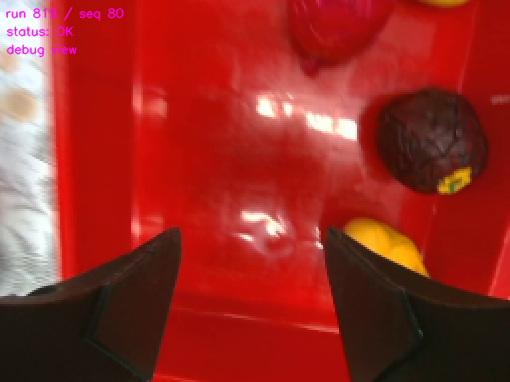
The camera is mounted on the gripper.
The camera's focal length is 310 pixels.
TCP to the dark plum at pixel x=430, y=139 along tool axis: 6.2 cm.
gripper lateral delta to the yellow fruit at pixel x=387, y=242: Right 9.1 cm.
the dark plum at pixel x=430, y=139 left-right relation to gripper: Right.
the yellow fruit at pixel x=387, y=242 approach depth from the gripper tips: 3.1 cm.
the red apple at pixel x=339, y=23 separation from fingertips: 13.1 cm.
